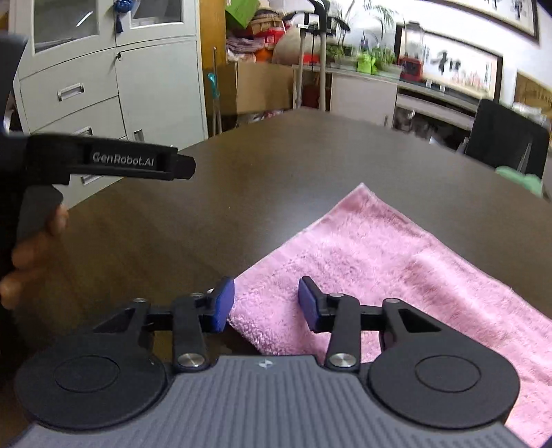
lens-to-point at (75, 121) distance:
67.2 cm.
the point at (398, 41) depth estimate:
134.4 cm.
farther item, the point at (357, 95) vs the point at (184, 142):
The point at (357, 95).
